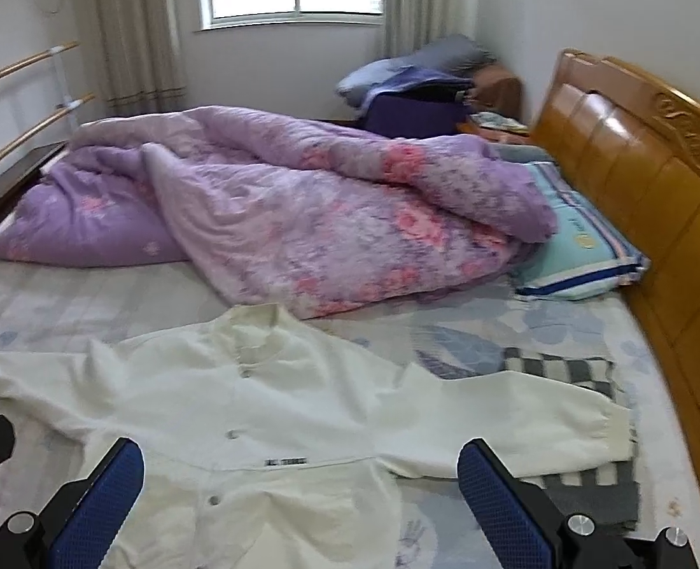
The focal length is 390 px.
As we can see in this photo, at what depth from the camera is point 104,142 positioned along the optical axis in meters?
1.241

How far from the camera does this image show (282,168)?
1.017 m

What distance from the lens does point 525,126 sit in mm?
1909

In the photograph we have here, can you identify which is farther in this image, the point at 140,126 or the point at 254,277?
the point at 140,126

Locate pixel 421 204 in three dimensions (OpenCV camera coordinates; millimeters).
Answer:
(163, -182, 866)

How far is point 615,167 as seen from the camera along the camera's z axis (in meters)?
0.989

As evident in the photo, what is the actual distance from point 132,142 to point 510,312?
4.549 feet

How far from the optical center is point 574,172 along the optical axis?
1216 millimetres

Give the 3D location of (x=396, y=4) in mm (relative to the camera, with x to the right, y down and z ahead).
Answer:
(412, -2086, 2354)

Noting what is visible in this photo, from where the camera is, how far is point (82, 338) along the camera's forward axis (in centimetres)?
72.5

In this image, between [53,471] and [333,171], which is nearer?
[53,471]

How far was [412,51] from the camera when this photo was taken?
2.571m

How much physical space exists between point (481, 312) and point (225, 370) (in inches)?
22.54

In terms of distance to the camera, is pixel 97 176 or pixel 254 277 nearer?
pixel 254 277

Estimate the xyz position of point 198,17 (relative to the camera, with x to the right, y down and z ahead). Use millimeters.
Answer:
(-1086, -2176, 2411)

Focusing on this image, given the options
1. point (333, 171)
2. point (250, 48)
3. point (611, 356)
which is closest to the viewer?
point (611, 356)

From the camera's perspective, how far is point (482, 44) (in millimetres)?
2405

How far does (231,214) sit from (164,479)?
0.608m

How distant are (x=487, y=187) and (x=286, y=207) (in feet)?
1.509

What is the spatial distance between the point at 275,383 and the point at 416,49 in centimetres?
280.9

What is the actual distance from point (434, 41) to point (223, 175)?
7.516 feet

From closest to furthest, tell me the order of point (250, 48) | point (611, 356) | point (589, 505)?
1. point (589, 505)
2. point (611, 356)
3. point (250, 48)

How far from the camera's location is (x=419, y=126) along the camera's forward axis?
2.003 meters
